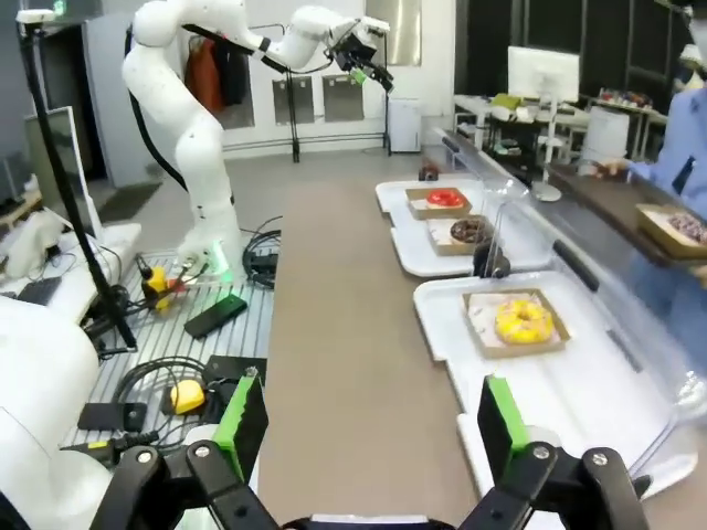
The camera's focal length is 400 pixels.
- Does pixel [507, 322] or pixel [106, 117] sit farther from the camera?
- Pixel [106, 117].
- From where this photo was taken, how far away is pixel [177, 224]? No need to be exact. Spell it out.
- Two hundred eighty-eight centimetres.
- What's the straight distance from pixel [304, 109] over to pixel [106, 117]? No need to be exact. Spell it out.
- Two hundred seventeen centimetres.
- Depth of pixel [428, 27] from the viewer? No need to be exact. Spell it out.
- Three hundred forty-eight centimetres.
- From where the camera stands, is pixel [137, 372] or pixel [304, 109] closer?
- Pixel [137, 372].
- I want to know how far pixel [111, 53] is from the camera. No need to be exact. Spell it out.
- Three hundred ten centimetres.
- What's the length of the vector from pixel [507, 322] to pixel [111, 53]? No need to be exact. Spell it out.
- Four hundred thirty-seven centimetres.
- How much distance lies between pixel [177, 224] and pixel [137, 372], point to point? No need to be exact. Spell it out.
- Two hundred forty-four centimetres.
